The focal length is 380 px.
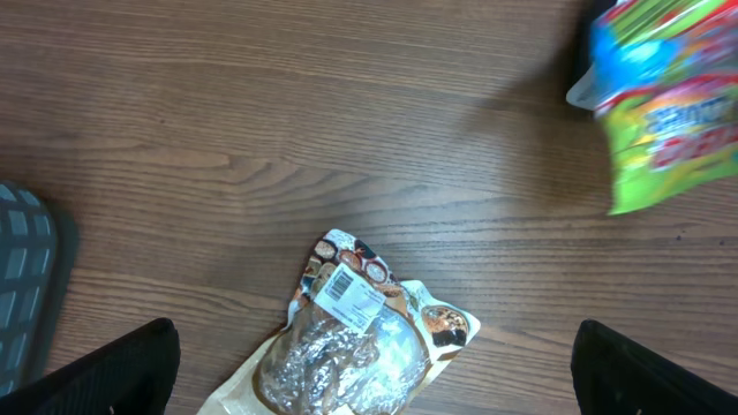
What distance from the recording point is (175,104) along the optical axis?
1.165 ft

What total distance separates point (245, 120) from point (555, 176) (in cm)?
29.9

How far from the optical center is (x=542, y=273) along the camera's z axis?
1.133 ft

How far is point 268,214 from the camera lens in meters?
0.35

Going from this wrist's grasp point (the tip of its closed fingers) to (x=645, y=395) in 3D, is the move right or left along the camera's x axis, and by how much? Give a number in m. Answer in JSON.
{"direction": "right", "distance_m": 0.049}

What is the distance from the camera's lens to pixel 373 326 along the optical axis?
30.2cm

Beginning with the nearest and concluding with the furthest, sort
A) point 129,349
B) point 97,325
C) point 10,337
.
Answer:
point 129,349 < point 10,337 < point 97,325

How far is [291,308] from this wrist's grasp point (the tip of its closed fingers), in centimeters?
23.6

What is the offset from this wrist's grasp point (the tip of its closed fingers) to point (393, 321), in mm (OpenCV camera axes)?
(19, 58, 210)

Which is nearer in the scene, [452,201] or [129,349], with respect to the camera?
[129,349]

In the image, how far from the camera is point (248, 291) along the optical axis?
0.34 m

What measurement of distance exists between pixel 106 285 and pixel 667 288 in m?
0.52

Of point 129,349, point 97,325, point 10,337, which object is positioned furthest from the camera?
point 97,325

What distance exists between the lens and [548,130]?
357mm

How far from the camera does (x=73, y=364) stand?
0.223ft

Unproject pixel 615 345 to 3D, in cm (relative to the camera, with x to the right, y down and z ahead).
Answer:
(5.0, 2.8, 7.6)

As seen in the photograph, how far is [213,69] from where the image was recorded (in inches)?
14.12

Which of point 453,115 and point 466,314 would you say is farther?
point 453,115

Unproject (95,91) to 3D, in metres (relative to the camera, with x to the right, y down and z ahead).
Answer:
(-0.266, -0.112, 0.355)

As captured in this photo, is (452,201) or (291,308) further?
(452,201)

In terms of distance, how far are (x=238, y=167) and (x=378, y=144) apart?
0.13 m

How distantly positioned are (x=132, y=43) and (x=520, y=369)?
0.48 meters

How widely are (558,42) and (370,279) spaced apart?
0.29 meters

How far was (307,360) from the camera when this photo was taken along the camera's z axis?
30.2cm

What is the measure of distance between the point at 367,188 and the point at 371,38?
0.15 metres

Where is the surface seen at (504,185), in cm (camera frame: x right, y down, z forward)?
(12.5, -2.2, 35.2)

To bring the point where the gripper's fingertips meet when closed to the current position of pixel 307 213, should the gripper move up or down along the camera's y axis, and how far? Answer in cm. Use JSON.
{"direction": "up", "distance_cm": 2.9}
